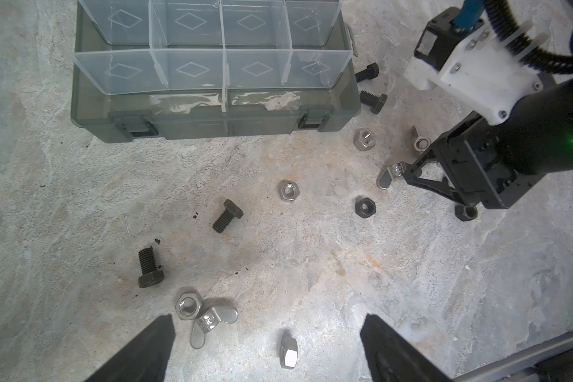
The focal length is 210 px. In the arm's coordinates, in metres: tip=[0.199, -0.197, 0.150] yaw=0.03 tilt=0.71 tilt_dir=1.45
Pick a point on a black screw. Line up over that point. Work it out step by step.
Black screw: at (368, 73)
Spot straight below the gripper: (249, 285)
Error right in the picture ≈ 0.163 m
Error up in the picture ≈ 0.262 m
Picture right, in the arm's axes = (cos(yaw), sin(yaw)) = (cos(0.03), sin(0.03)) = (1.000, 0.030)
Picture up, in the arm's axes = (-sin(yaw), cos(yaw)) = (-0.030, 1.000)
Move = error right × picture right + error up × picture up = 0.163 × (1.000, 0.030) + 0.262 × (-0.030, 1.000) = (0.155, 0.267) m
Goal = tip + move = (0.199, -0.197) + (0.155, 0.267) = (0.354, 0.070) m
Distance to move = √(0.155² + 0.267²) = 0.309 m
Lined up to begin with (within 0.02 m)? 0.309 ≥ 0.02, so no
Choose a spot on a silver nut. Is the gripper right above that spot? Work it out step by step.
Silver nut: at (364, 142)
Spot straight below the gripper: (249, 285)
Error right in the picture ≈ 0.146 m
Error up in the picture ≈ 0.162 m
Picture right, in the arm's axes = (cos(yaw), sin(yaw)) = (cos(0.03), sin(0.03)) = (1.000, 0.030)
Picture up, in the arm's axes = (-sin(yaw), cos(yaw)) = (-0.030, 1.000)
Move = error right × picture right + error up × picture up = 0.146 × (1.000, 0.030) + 0.162 × (-0.030, 1.000) = (0.141, 0.166) m
Goal = tip + move = (0.199, -0.197) + (0.141, 0.166) = (0.340, -0.031) m
Distance to move = √(0.141² + 0.166²) = 0.218 m
Lined up (within 0.02 m)? 0.218 ≥ 0.02, so no
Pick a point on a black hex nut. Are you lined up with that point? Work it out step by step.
Black hex nut: at (364, 206)
Spot straight below the gripper: (249, 285)
Error right in the picture ≈ 0.145 m
Error up in the picture ≈ 0.086 m
Picture right, in the arm's axes = (cos(yaw), sin(yaw)) = (cos(0.03), sin(0.03)) = (1.000, 0.030)
Picture up, in the arm's axes = (-sin(yaw), cos(yaw)) = (-0.030, 1.000)
Move = error right × picture right + error up × picture up = 0.145 × (1.000, 0.030) + 0.086 × (-0.030, 1.000) = (0.142, 0.090) m
Goal = tip + move = (0.199, -0.197) + (0.142, 0.090) = (0.341, -0.107) m
Distance to move = √(0.142² + 0.090²) = 0.168 m
Lined up (within 0.02 m)? 0.168 ≥ 0.02, so no
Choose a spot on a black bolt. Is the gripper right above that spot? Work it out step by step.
Black bolt: at (232, 212)
Spot straight below the gripper: (249, 285)
Error right in the picture ≈ -0.020 m
Error up in the picture ≈ 0.071 m
Picture right, in the arm's axes = (cos(yaw), sin(yaw)) = (cos(0.03), sin(0.03)) = (1.000, 0.030)
Picture up, in the arm's axes = (-sin(yaw), cos(yaw)) = (-0.030, 1.000)
Move = error right × picture right + error up × picture up = -0.020 × (1.000, 0.030) + 0.071 × (-0.030, 1.000) = (-0.022, 0.070) m
Goal = tip + move = (0.199, -0.197) + (-0.022, 0.070) = (0.177, -0.127) m
Distance to move = √((-0.022)² + 0.070²) = 0.073 m
Lined up (within 0.02 m)? 0.073 ≥ 0.02, so no
